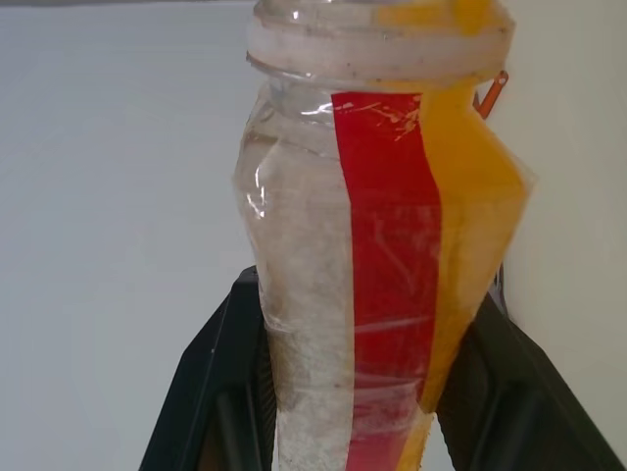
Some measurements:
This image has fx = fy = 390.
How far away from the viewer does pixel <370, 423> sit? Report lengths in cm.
7.5 cm

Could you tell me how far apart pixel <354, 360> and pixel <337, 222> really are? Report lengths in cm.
2.6 cm

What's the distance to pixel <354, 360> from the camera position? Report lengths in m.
0.066 m

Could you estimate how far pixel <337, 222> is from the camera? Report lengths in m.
0.056 m

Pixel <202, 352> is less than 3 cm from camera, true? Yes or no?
No

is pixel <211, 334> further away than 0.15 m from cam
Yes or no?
No

